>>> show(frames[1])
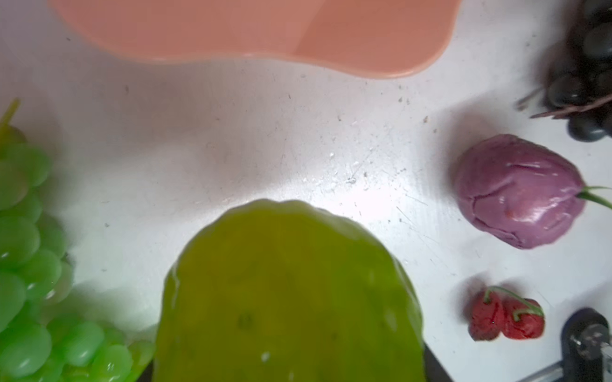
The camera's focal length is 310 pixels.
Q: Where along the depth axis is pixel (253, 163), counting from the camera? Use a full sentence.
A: The distance from the camera to pixel (253, 163) is 172 mm.
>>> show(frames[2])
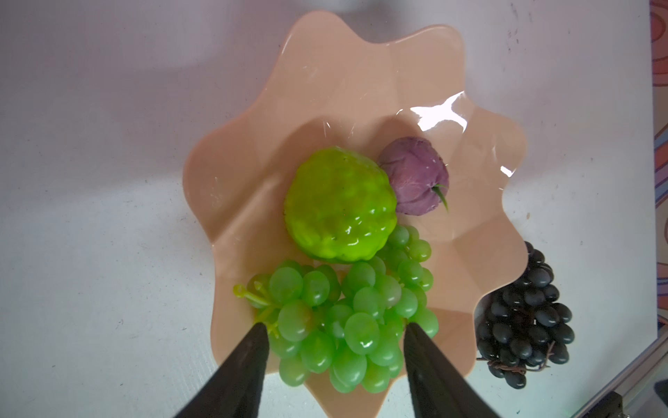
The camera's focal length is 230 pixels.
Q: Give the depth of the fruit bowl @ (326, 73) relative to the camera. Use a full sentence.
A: The z-distance from the camera to the fruit bowl @ (326, 73) is 150 mm.
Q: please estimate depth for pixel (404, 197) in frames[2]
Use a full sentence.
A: Measured from the camera, pixel (404, 197) in frames[2] is 173 mm away.
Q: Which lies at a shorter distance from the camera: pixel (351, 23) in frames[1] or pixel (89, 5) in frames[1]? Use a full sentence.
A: Comparing pixel (351, 23) in frames[1] and pixel (89, 5) in frames[1], the smaller distance from the camera belongs to pixel (89, 5) in frames[1].
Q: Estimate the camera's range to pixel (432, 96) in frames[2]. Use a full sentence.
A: The scene depth at pixel (432, 96) in frames[2] is 184 mm.
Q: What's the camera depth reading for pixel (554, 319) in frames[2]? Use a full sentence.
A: Looking through the camera, pixel (554, 319) in frames[2] is about 232 mm away.
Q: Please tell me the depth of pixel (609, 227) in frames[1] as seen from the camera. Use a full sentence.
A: In camera coordinates, pixel (609, 227) in frames[1] has a depth of 250 mm.
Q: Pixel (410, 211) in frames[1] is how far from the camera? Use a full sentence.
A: From where the picture was taken, pixel (410, 211) in frames[1] is about 205 mm away.
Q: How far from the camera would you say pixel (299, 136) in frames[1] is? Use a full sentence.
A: Pixel (299, 136) in frames[1] has a depth from the camera of 174 mm.
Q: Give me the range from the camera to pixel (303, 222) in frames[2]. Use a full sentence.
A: Looking through the camera, pixel (303, 222) in frames[2] is about 139 mm away.
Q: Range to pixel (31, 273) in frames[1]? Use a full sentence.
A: Pixel (31, 273) in frames[1] is at a depth of 119 mm.
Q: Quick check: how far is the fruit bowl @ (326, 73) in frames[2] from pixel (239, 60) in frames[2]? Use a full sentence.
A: The estimated distance from pixel (239, 60) in frames[2] to the fruit bowl @ (326, 73) in frames[2] is 74 mm.
